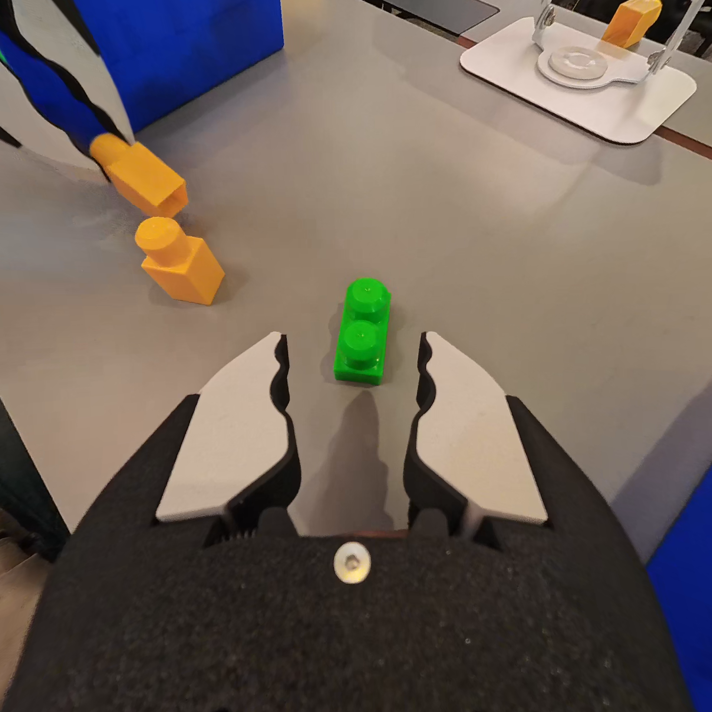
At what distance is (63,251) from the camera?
25.0 cm

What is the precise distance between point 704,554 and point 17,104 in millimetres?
422

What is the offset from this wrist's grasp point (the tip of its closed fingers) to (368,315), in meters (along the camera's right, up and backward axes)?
(0.009, 0.016, -0.044)

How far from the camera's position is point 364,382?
204 millimetres

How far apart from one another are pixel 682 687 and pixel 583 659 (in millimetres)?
15

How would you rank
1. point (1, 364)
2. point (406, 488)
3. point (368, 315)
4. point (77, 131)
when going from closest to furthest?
point (406, 488), point (368, 315), point (1, 364), point (77, 131)

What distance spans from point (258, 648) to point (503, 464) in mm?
58

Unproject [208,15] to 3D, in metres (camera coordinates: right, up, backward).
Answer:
(-0.145, 0.336, -0.294)

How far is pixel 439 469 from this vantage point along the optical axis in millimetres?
68

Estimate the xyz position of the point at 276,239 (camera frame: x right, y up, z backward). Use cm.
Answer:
(-6.8, 10.0, -25.5)

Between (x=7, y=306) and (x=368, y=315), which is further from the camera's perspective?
(x=7, y=306)

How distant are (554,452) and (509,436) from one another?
0.41 inches

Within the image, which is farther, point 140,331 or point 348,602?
point 140,331

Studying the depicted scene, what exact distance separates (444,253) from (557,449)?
20.6cm

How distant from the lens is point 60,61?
0.570ft

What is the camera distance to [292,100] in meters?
0.33

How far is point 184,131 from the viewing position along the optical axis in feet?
1.02

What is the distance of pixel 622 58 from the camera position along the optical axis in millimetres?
349

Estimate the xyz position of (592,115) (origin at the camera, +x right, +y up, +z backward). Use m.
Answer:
(0.247, 0.251, -0.311)

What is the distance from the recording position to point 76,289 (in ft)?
0.77

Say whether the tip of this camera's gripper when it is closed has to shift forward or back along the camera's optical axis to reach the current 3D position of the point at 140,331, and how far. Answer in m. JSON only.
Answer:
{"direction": "forward", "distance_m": 0.077}

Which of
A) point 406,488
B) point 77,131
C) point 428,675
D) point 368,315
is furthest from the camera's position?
point 77,131

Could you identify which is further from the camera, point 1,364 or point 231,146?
point 231,146

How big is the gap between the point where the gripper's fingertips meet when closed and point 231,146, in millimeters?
285

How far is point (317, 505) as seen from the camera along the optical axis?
0.573 feet

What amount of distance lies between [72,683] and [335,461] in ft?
0.49

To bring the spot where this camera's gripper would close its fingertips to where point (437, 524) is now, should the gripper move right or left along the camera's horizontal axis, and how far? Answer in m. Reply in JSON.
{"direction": "right", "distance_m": 0.016}
